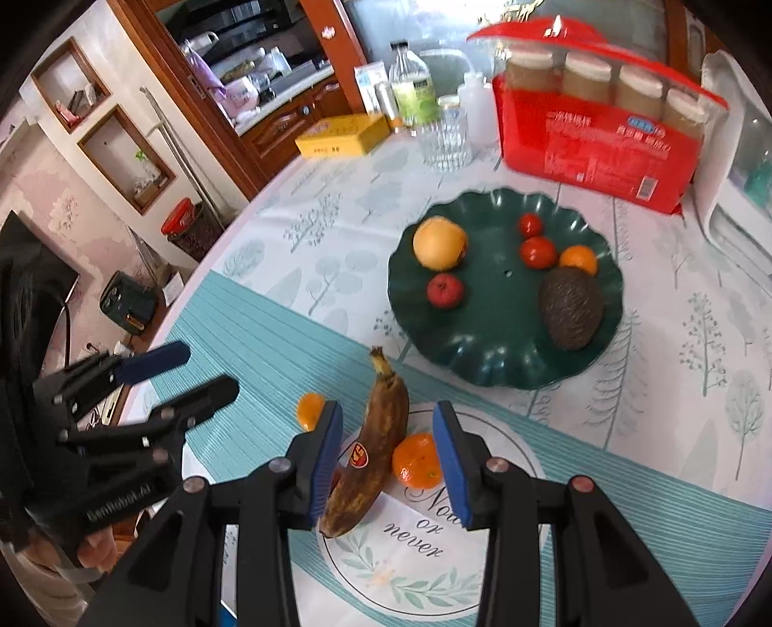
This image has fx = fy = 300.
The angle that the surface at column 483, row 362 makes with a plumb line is 64 deg.
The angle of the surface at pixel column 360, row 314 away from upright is 90 deg.
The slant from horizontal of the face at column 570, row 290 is 16 deg.
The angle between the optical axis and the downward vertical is 34 deg.
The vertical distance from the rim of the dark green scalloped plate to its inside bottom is 20 mm.
